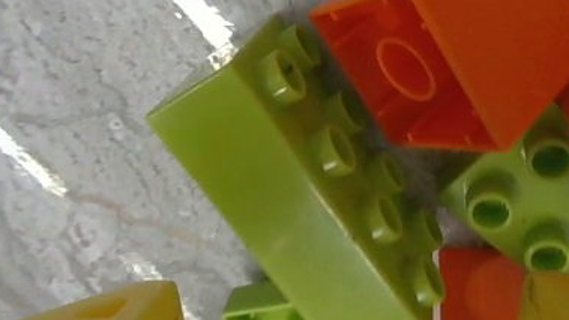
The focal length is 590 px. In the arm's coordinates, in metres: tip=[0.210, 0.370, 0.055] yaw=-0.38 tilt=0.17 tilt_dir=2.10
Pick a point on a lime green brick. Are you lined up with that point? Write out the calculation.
Lime green brick: at (298, 202)
Spot straight below the gripper: (358, 265)
Offset right in the image ≈ -0.010 m
Offset up in the image ≈ 0.012 m
Image right, in the arm's axes = (cos(yaw), sin(yaw)) = (cos(-0.38), sin(-0.38)) = (0.929, -0.371)
Image up, in the arm's axes = (-sin(yaw), cos(yaw)) = (0.371, 0.929)
Move = offset right × image right + offset up × image up = -0.010 × (0.929, -0.371) + 0.012 × (0.371, 0.929) = (-0.005, 0.015) m
New position = tip + move = (0.210, 0.370) + (-0.005, 0.015) = (0.205, 0.385) m
Distance to move = √((-0.005)² + 0.015²) = 0.016 m
Lined up (within 0.02 m)? 0.016 < 0.02, so yes
